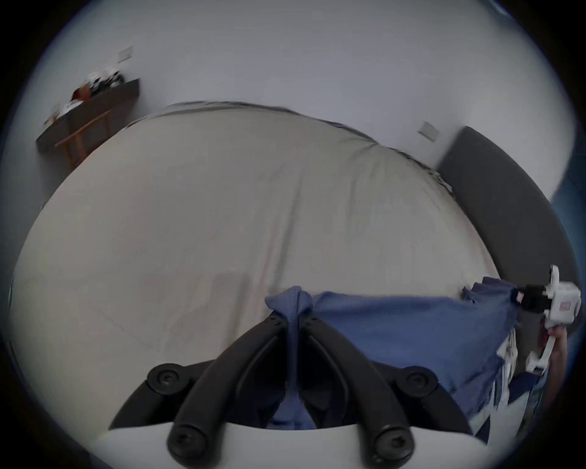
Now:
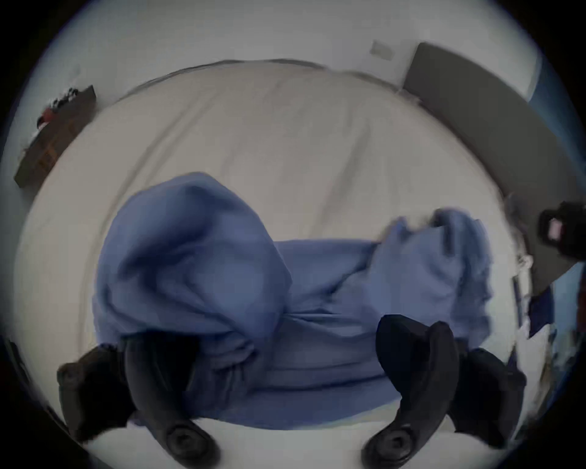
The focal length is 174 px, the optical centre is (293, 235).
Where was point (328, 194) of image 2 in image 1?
hidden
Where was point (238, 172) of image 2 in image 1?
hidden
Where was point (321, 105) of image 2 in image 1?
[395, 245]
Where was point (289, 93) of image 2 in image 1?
[368, 218]
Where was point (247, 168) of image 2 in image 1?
hidden
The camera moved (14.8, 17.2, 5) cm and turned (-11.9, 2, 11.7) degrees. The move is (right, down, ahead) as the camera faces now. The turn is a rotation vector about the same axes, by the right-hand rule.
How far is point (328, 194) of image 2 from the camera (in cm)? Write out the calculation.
In image 1: hidden, so can't triangulate
Depth by eye ≈ 16.8 cm
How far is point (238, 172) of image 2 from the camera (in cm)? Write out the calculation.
In image 1: hidden, so can't triangulate
Depth by eye ≈ 16.6 cm
